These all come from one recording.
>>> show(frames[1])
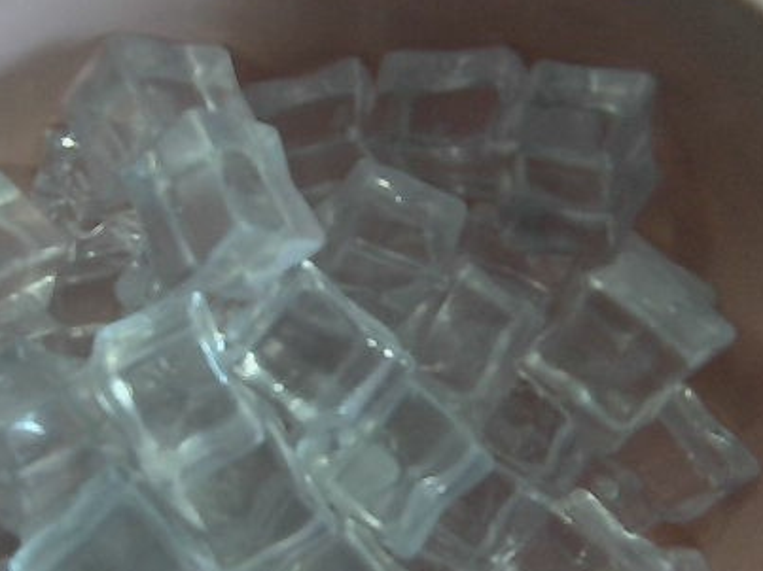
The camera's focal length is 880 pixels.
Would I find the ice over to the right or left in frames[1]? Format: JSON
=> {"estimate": "left"}
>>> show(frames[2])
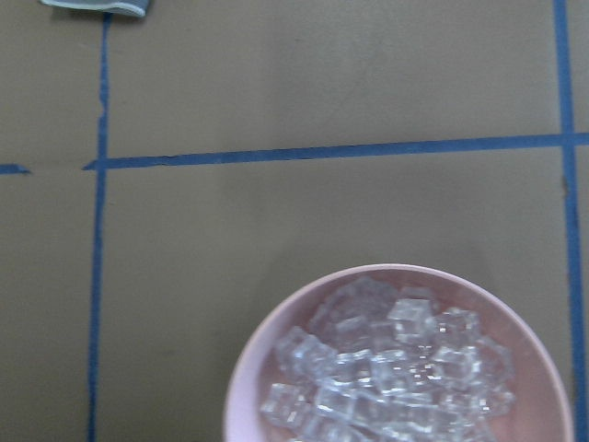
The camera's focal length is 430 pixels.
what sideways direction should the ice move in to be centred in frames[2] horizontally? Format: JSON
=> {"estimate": "left"}
